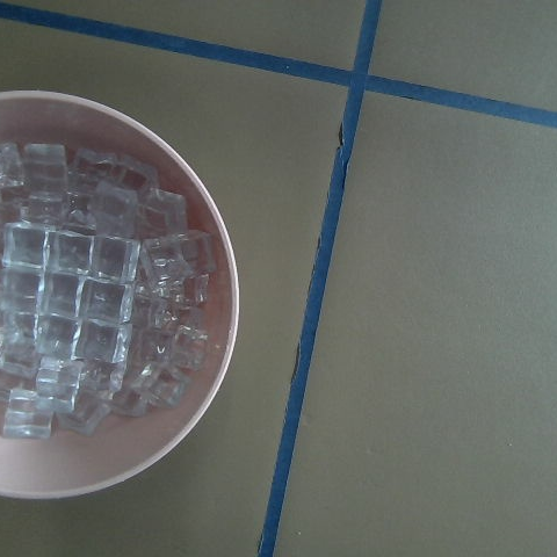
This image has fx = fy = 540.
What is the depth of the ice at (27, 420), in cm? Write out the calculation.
Actual size ≈ 2.5 cm
Edge pixels: (26, 437), (31, 392)
Apparent size = sqrt((31 - 26)^2 + (437 - 392)^2) = 45 px
Distance from the camera = focal length * actual size / apparent size = 540 * 2.5 / 45 = 30.0 cm
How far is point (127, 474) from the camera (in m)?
0.274
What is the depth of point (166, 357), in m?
0.318
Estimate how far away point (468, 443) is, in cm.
37.0
